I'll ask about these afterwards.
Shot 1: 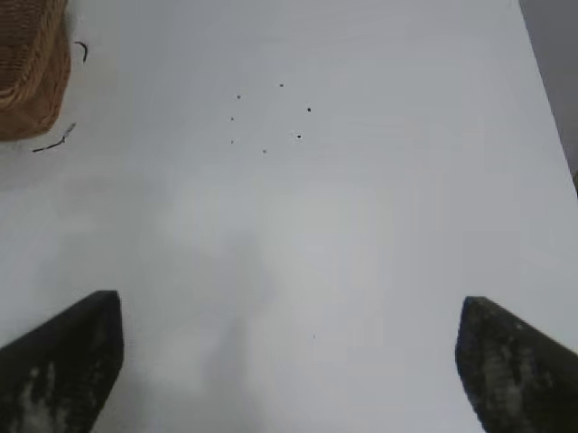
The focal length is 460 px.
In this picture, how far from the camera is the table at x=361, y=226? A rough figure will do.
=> 15 inches
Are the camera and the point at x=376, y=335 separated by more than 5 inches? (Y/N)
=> Y
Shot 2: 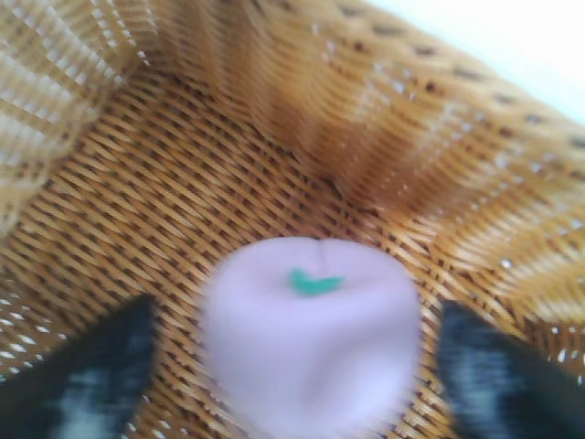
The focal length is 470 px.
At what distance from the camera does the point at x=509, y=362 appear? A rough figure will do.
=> 4 inches
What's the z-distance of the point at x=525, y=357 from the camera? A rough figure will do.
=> 4 inches
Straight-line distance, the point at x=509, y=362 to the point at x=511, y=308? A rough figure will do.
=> 7 inches
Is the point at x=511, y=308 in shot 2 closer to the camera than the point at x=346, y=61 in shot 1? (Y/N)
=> Y
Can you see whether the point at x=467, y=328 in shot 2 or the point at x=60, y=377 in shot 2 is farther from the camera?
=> The point at x=467, y=328 in shot 2
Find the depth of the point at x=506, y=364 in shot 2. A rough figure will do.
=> 4 inches
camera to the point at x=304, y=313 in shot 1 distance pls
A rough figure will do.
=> 13 inches
